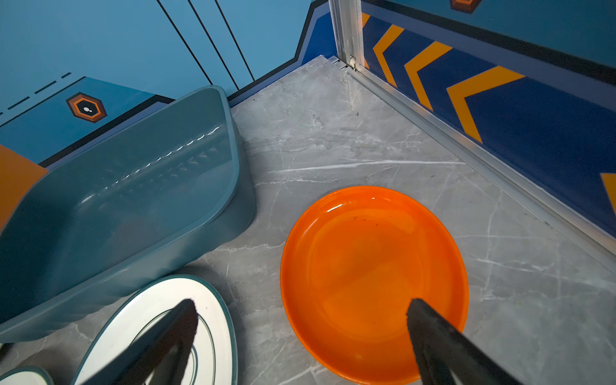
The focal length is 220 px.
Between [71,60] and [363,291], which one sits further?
[71,60]

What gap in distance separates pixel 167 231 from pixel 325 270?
0.740 ft

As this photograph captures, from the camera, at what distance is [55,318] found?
224 mm

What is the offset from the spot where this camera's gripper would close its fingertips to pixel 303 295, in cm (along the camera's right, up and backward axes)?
(0.3, -4.3, -10.2)

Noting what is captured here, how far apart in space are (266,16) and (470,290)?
1.447 ft

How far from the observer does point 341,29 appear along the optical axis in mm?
403

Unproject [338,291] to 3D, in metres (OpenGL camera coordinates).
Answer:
(0.034, -0.088, -0.194)

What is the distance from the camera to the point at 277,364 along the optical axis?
0.605 ft

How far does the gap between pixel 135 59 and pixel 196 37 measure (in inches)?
3.88

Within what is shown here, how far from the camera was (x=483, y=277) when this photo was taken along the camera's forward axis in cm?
17.2

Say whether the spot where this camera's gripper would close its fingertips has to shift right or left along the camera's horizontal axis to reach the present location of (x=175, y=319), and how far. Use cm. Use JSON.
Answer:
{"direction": "left", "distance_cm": 4.6}

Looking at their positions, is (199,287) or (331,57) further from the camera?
(331,57)

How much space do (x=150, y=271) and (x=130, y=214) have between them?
15.8 cm

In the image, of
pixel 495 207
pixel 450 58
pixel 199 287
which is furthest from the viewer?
pixel 450 58

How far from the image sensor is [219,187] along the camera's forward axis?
31.0 cm

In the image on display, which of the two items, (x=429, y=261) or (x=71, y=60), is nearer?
(x=429, y=261)

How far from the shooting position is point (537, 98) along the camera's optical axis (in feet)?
0.66

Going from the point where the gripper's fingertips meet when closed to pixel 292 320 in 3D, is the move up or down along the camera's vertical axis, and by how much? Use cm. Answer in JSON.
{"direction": "down", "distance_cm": 5.4}

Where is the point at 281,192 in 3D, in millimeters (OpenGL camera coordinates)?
(-25, -7, -279)

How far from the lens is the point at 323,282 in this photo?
0.658 feet

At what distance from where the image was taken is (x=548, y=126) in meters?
0.20

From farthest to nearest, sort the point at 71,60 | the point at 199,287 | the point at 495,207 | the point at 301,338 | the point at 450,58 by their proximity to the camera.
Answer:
the point at 71,60, the point at 450,58, the point at 199,287, the point at 495,207, the point at 301,338

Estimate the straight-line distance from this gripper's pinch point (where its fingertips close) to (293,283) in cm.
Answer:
11.3

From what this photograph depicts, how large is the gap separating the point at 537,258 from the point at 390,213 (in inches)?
4.32

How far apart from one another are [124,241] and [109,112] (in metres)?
0.21

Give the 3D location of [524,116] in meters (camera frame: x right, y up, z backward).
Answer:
(0.227, 0.066, -0.219)

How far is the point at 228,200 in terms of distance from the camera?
0.20 metres
